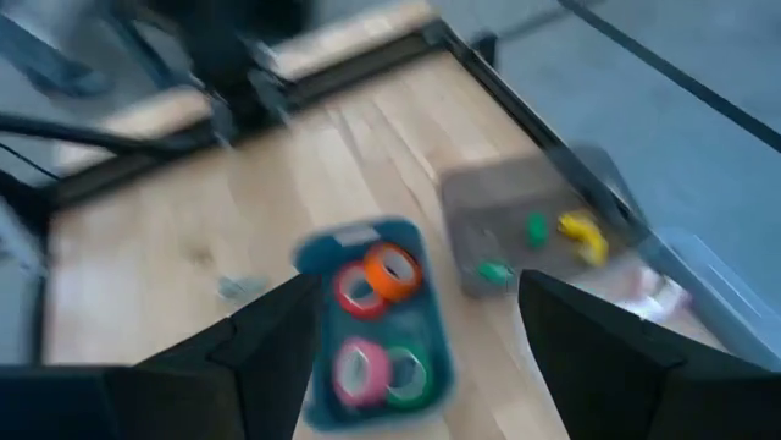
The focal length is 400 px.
Along the approach axis only, how far from the fingertips to the tape at (394,274) in cm? Use a full sentence. -> The along-axis distance from the fingertips to the tape at (394,274) works out to 30.4 cm.
Estimate the straight-line distance from the gripper tips to the blue bin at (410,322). I need it in cm. Use a full sentence. -> The distance from the fingertips to the blue bin is 36.0 cm.
L/R offset to the tape at (394,274) from the tips in cm? Use a full sentence. -> The lateral shift required before the jaws line up with the tape at (394,274) is 0.4 cm left.
